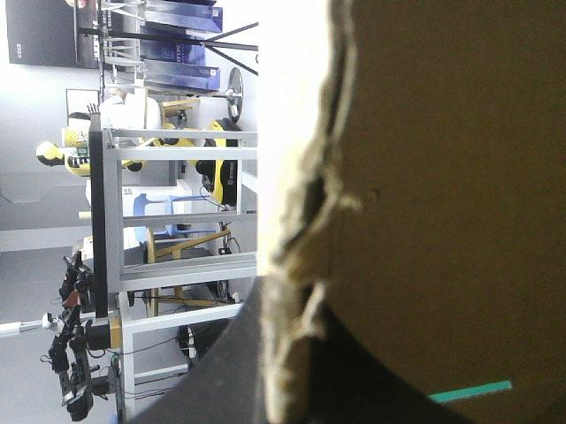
[request] In this picture, how far from the camera is point column 161, row 32, in feet?
[reply] 7.0
[request] In this picture, how far from the camera is point column 382, row 376, in feet?
[reply] 0.2
[request] In this picture, how far from the camera is point column 60, row 196, in feet?
[reply] 15.5
[request] In this picture, how far from the camera is point column 146, row 36, in feet?
[reply] 6.8
[request] In this picture, how far from the camera is point column 26, row 183, in feet?
[reply] 15.2
[request] In this picture, how far from the camera is point column 42, row 173, in feet?
[reply] 15.4
[request] Now find how far point column 42, row 173 is from point column 382, row 376. Give it in feet.
[reply] 17.3
[request] For this image, determine the depth of point column 392, row 388. Give it in feet.
[reply] 0.2
